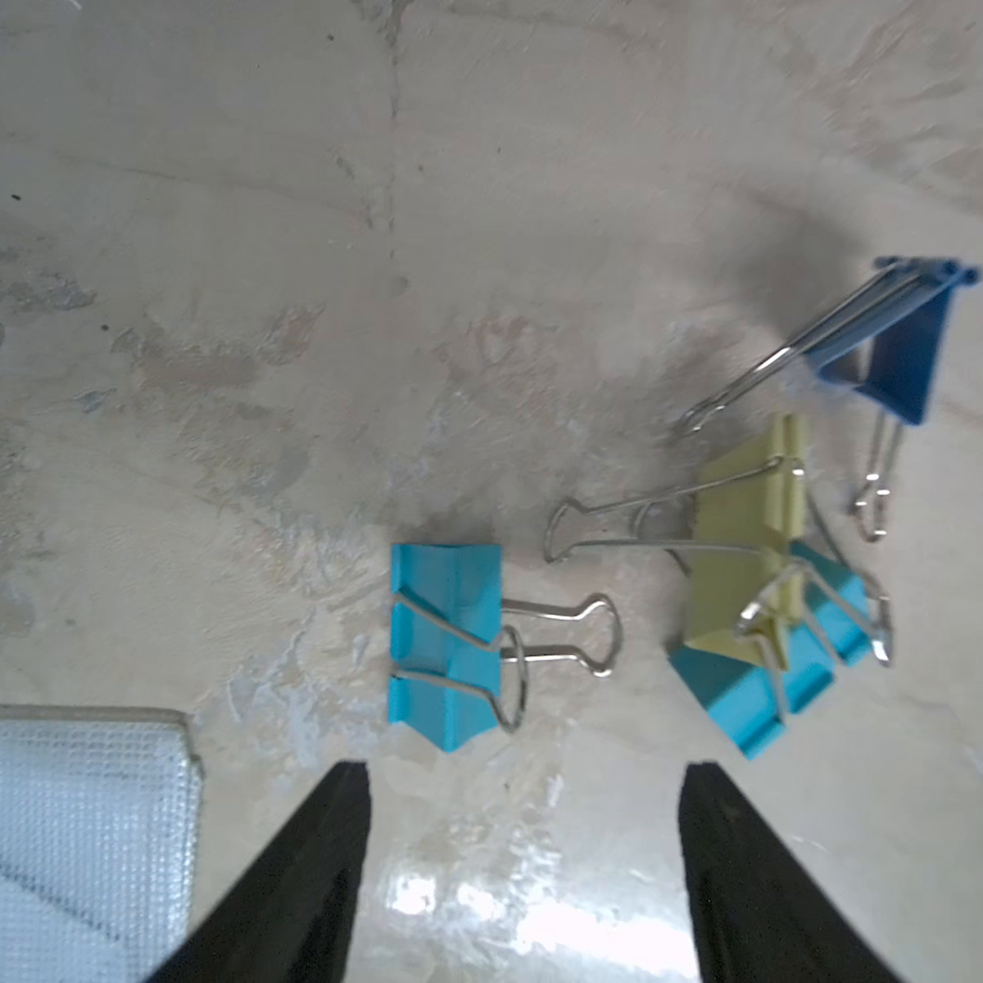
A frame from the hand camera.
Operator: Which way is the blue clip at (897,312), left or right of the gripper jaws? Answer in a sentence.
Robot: To bring the tool in line with the blue clip at (897,312), nudge it right.
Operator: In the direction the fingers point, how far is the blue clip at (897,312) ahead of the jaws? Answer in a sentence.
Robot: In the gripper's forward direction, the gap from the tips to the blue clip at (897,312) measures 6.1 cm.
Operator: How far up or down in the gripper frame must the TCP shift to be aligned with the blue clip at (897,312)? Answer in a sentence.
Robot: Seen from the wrist camera, the blue clip at (897,312) sits off the gripper axis vertically, at 6.4 cm up.
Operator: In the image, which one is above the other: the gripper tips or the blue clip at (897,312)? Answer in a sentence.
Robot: The blue clip at (897,312) appears above the gripper tips in the image.
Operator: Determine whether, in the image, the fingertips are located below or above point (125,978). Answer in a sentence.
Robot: The fingertips appear above point (125,978) in the image.
